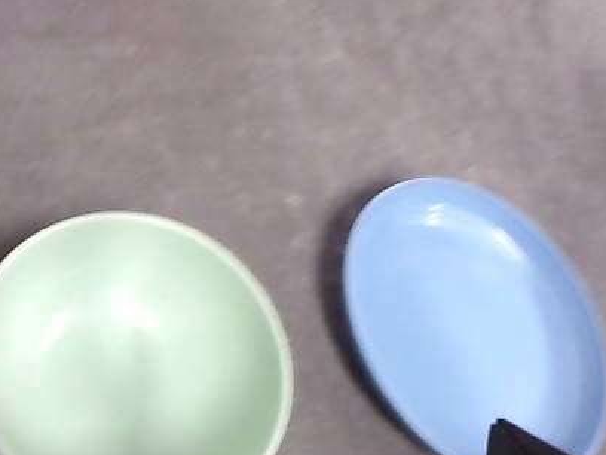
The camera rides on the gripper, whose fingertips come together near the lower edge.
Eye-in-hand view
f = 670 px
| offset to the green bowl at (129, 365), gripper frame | 5.6cm to the left, 8.4cm down, 19.0cm forward |
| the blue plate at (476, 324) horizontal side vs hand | right |
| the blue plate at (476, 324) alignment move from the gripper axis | 15.1cm to the right, 11.0cm down |
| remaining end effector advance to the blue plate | 29.7cm |
